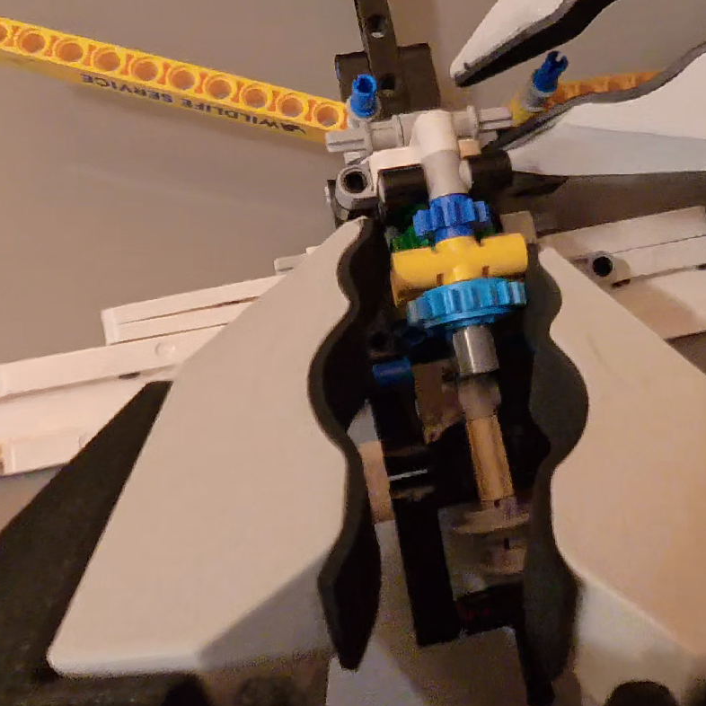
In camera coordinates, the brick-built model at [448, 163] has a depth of 0.132 m.
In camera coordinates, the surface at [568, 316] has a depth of 0.105 m.
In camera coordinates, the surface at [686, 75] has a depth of 0.115 m.
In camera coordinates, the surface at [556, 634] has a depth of 0.077 m.
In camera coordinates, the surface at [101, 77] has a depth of 0.164 m.
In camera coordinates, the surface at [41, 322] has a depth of 0.188 m.
